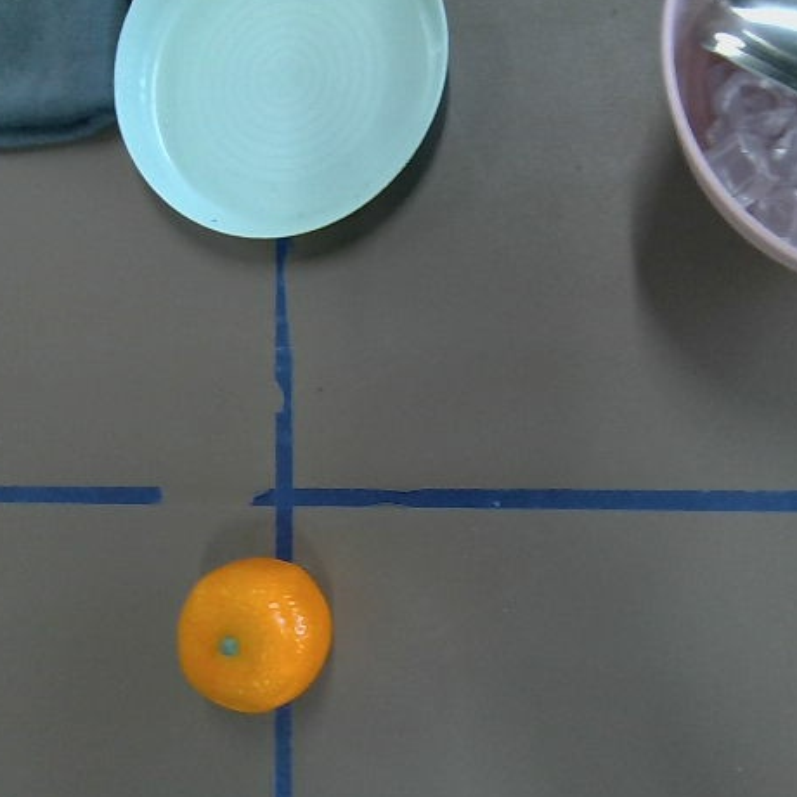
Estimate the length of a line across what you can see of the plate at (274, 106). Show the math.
Physical size ≈ 17.6 cm
Edge pixels: (118, 114), (434, 114)
Apparent size = 434 − 118 = 316 px
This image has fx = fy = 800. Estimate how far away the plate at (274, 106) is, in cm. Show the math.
Depth = focal length × physical size ÷ apparent size = 800 × 17.6 ÷ 316 = 44.6 cm
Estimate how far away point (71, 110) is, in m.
0.452
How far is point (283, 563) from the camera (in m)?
0.407
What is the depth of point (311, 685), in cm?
42.3
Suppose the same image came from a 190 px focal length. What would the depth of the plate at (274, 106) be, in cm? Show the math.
Depth = focal length × physical size ÷ apparent size = 190 × 17.6 ÷ 316 = 10.6 cm
